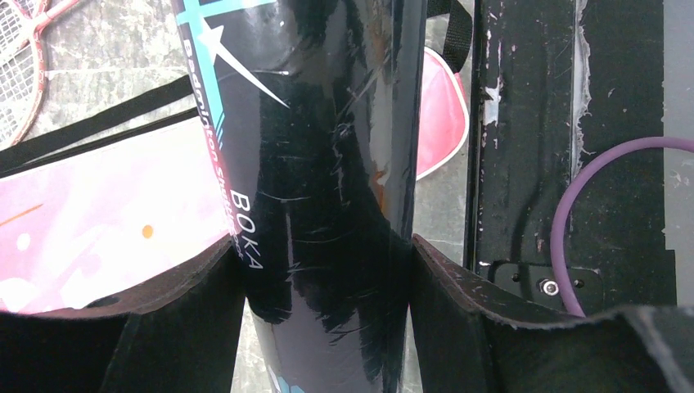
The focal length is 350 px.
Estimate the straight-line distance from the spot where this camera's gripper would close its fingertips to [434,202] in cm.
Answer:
14.6

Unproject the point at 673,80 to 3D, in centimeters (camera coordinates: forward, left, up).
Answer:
(24.3, -22.8, 8.2)

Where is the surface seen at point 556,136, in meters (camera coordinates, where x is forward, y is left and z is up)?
(0.258, -0.155, 0.046)

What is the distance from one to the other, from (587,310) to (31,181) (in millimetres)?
490

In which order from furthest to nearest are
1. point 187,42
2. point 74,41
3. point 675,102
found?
point 74,41 > point 675,102 > point 187,42

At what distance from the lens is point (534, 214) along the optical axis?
25.7 cm

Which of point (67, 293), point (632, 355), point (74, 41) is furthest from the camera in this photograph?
point (74, 41)

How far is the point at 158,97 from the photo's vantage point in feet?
1.091

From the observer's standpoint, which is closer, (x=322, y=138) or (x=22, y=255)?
(x=322, y=138)

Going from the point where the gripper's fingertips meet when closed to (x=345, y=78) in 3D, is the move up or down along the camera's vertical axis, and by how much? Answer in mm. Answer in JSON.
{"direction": "up", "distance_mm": 44}

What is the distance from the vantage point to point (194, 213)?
0.300m

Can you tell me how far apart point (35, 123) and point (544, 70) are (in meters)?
0.480

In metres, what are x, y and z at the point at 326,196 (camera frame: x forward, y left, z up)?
(0.089, 0.005, 0.001)

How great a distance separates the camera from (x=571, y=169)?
0.825ft

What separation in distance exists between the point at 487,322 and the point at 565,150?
0.788 feet

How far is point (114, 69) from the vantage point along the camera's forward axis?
0.346m

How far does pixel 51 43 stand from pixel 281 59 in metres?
0.437

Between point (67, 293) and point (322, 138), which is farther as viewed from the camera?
point (67, 293)

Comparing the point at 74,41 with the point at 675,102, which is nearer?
the point at 675,102

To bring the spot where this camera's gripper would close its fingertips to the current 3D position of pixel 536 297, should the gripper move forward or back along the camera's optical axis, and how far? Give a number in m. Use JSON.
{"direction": "forward", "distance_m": 0.096}

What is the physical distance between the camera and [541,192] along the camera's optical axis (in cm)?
25.7

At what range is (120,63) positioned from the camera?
0.345 meters

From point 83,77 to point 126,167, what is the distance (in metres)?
0.118

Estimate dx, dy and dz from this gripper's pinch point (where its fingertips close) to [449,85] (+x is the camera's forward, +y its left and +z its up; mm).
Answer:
(107, -81, 100)

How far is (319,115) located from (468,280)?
5.8 centimetres

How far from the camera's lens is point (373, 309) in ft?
0.370

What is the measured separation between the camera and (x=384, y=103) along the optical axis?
8.4 cm
